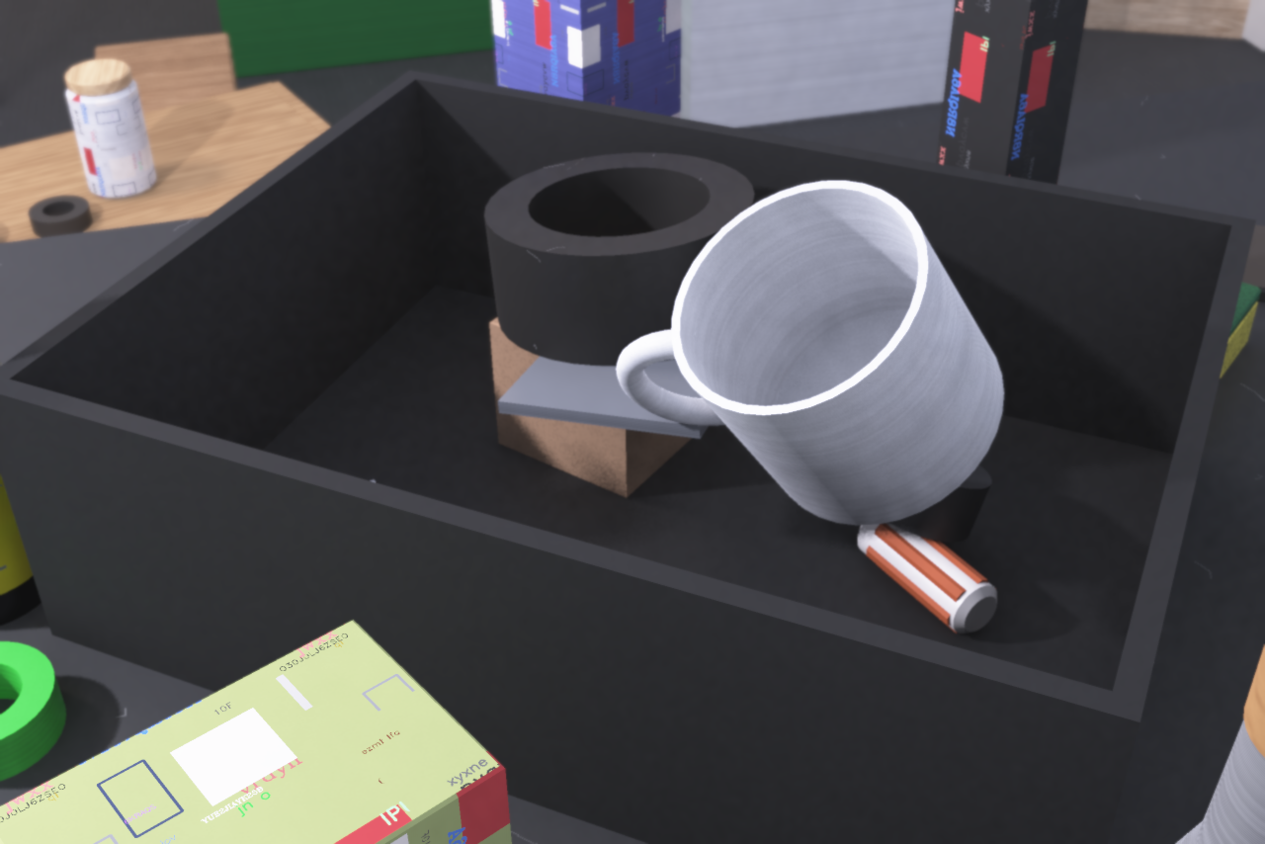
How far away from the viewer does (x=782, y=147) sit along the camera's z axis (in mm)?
687

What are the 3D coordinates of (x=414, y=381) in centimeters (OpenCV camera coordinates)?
(-10.6, -1.9, 74.4)

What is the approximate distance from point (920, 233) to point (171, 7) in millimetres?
3184

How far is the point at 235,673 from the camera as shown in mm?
569

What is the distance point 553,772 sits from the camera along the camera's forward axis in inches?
20.54

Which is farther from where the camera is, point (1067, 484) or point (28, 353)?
point (1067, 484)

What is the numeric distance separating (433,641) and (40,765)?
0.162 m

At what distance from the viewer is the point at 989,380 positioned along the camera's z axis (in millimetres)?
517

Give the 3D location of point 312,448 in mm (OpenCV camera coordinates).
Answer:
(-147, 12, 701)

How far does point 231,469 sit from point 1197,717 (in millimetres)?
359

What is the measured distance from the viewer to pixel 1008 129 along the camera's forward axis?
0.671m

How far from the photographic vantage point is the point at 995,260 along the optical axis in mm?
674

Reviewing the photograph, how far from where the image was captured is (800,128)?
2.817m

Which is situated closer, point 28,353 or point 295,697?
point 295,697

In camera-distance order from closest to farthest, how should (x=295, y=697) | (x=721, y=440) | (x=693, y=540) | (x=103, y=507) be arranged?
(x=295, y=697)
(x=103, y=507)
(x=693, y=540)
(x=721, y=440)

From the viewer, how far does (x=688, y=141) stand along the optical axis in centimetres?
70.6

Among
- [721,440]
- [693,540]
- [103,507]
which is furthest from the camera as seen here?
[721,440]

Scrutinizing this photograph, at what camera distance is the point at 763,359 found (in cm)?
55.9

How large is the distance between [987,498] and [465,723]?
0.865ft

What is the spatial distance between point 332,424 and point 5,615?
6.70 inches

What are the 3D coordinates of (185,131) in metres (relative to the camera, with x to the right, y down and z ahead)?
(-0.517, -0.335, 1.768)

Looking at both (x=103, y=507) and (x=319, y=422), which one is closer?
(x=103, y=507)

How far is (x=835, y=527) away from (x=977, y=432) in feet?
0.486
